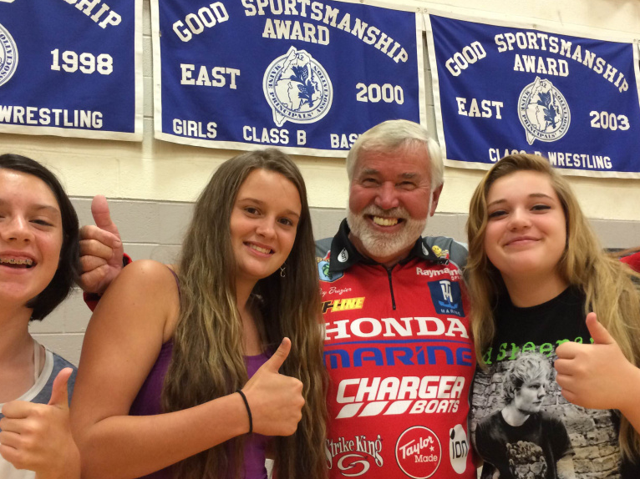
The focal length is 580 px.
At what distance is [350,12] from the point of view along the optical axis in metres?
3.28

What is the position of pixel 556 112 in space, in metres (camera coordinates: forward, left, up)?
(3.61, -1.46, 0.79)

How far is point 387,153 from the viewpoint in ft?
6.19

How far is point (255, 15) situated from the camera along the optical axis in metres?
3.08

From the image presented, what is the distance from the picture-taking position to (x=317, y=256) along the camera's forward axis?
1.89m

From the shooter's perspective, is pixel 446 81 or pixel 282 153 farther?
pixel 446 81

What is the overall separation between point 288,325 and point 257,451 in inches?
13.6

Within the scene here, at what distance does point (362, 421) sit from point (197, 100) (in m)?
1.94

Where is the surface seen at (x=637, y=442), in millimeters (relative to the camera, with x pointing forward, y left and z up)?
(1430, -792, -507)

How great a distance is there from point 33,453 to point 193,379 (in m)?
0.35

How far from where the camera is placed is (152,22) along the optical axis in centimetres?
291

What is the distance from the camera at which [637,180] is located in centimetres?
375

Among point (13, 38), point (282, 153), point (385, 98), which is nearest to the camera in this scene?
point (282, 153)

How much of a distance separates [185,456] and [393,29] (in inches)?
110

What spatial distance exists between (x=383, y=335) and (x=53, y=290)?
0.88 meters

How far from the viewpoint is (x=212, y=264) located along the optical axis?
1.45 meters

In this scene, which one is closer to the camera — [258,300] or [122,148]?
[258,300]

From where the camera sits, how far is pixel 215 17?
3.00 m

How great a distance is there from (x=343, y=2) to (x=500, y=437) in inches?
101

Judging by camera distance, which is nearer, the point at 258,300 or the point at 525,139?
the point at 258,300

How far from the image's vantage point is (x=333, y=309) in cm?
173

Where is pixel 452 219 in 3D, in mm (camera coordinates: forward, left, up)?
(3296, -752, 110)

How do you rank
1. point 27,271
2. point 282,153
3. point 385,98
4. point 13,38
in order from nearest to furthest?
point 27,271 < point 282,153 < point 13,38 < point 385,98
